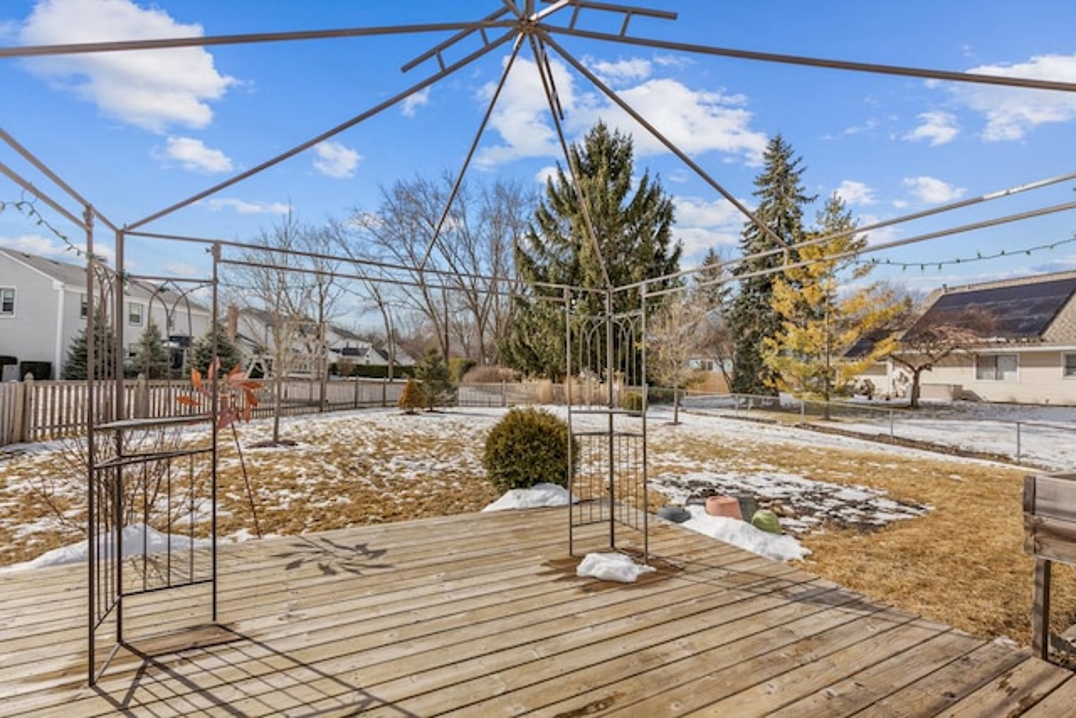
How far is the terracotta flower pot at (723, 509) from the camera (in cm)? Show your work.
Opposite edges: (704, 503), (741, 509)
Real span ~ 37.4 cm
Span in pixels = sqrt((741 - 704)**2 + (509 - 503)**2) = 37 px
Focal length ~ 510 px
Depth = focal length * real span / span in pixels = 510 * 37.4 / 37 = 515.5 cm
